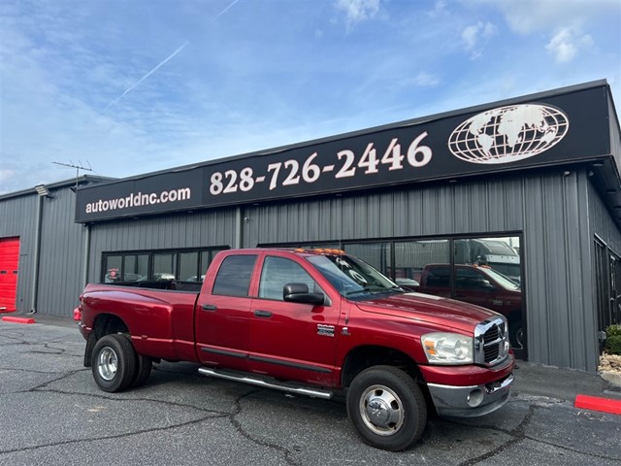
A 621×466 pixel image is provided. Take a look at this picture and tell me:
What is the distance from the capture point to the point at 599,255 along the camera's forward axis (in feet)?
31.6

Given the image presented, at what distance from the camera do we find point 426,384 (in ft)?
14.1

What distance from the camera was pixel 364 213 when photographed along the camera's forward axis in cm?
998

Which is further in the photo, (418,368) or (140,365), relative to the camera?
(140,365)

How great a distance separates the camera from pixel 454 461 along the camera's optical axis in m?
4.07

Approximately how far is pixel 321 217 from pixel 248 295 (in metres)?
5.39

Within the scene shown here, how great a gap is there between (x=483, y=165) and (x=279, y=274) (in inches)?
184

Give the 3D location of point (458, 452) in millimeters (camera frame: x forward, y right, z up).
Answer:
(4262, 1372, -2038)

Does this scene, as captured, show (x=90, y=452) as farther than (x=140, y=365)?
No

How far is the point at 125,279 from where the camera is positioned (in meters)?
15.2

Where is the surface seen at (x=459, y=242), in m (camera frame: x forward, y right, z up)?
(8.77, 2.84, -0.18)

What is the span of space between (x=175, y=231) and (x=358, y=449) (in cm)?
1061

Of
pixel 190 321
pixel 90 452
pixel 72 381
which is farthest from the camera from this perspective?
pixel 72 381

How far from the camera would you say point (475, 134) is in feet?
26.8

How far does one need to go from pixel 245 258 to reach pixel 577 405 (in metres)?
4.55

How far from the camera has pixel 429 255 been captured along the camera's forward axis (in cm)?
912

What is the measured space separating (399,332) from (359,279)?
49.6 inches

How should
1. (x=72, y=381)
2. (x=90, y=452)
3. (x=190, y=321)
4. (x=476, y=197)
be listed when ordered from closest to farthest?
1. (x=90, y=452)
2. (x=190, y=321)
3. (x=72, y=381)
4. (x=476, y=197)

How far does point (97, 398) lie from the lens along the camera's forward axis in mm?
5957

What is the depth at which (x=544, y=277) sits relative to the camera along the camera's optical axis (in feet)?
25.5

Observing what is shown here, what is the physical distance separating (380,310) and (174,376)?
4.20m

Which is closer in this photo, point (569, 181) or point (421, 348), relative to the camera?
point (421, 348)

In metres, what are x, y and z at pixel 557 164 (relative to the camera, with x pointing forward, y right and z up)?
(7.45, 4.00, 1.11)
